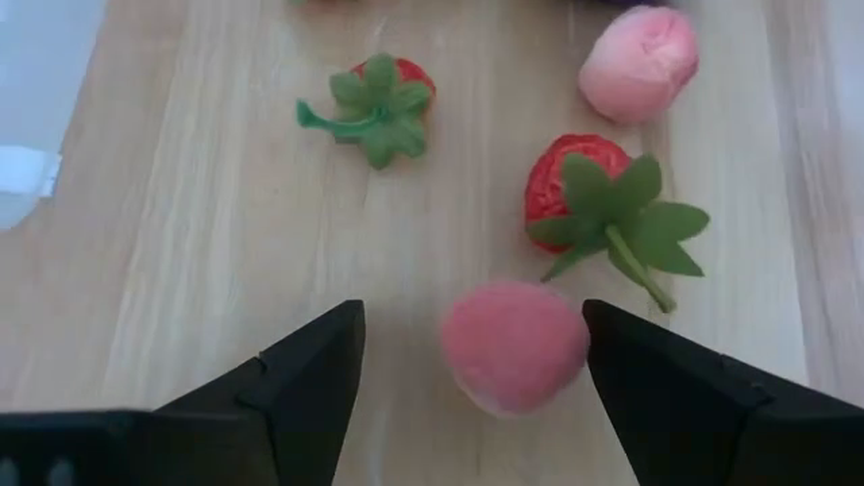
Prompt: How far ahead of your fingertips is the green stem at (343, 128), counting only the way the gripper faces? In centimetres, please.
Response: 1.9 cm

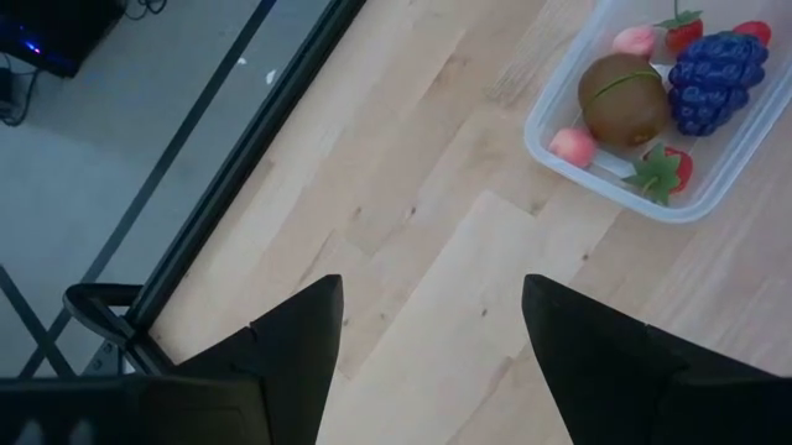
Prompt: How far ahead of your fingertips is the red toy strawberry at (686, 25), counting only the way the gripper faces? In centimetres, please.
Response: 20.8 cm

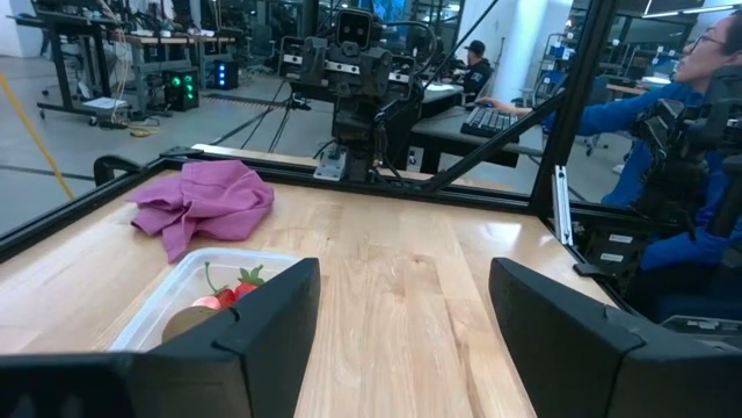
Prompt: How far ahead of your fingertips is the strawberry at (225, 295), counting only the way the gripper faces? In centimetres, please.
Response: 22.0 cm

